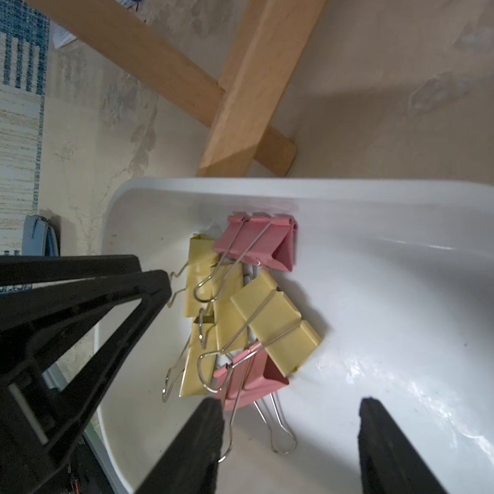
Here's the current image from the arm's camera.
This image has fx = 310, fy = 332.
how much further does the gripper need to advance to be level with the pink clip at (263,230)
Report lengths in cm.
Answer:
Approx. 10.0 centimetres
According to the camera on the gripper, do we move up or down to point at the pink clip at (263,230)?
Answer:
Up
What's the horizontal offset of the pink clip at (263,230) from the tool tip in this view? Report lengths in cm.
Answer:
1.7 centimetres left
